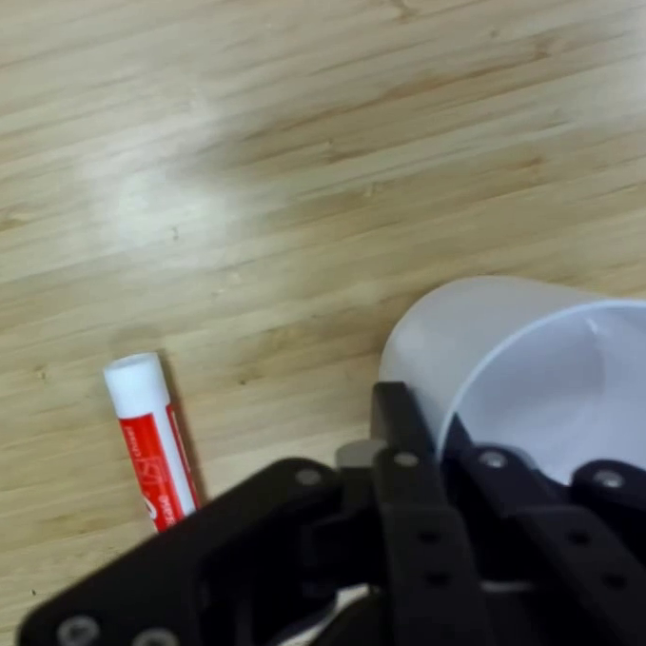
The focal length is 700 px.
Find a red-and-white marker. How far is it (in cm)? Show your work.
Position in the image: (137, 386)
Endpoints: (128, 448), (179, 433)
Size in pixels = √((179 - 128)² + (448 - 433)²) = 53 px
Physical size ≈ 1.8 cm
Distance from the camera = focal length × physical size / size in pixels = 700 × 1.8 / 53 = 23.8 cm
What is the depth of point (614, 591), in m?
0.087
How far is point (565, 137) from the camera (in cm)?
22.1
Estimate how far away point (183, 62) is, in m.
0.218
